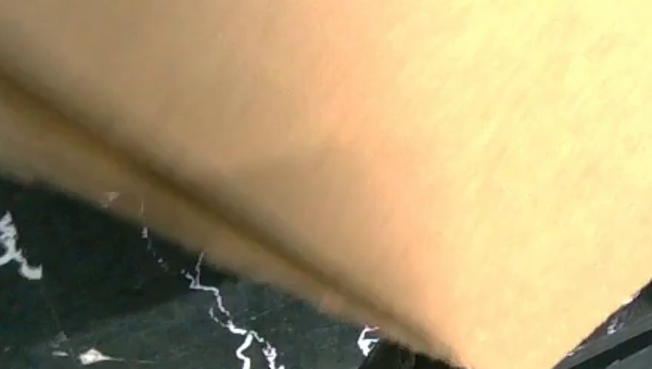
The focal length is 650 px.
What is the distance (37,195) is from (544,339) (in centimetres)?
9.7

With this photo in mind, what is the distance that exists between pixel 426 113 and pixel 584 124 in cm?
2.6

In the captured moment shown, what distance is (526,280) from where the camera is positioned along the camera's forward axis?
0.10m

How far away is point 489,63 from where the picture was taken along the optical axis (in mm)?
86

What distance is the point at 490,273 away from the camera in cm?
10.2

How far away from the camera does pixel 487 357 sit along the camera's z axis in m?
0.11

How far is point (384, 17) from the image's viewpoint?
81 mm

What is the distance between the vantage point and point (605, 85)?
9.2 centimetres

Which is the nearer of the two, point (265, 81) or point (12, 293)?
point (265, 81)

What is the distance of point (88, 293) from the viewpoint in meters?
0.14

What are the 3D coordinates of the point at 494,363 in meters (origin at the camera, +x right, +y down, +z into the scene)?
(0.031, 0.033, 0.113)

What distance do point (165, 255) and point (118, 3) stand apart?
78 millimetres

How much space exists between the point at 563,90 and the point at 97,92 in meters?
0.06

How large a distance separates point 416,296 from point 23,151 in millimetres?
73

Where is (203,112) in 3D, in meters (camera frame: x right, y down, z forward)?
(-0.015, -0.009, 0.083)

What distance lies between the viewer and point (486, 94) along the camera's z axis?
0.09 meters

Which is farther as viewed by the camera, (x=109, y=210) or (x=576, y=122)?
(x=109, y=210)

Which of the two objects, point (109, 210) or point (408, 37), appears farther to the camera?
point (109, 210)

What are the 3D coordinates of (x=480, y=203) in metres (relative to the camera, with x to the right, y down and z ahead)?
(0.023, 0.003, 0.094)

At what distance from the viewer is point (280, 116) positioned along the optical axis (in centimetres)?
8.4
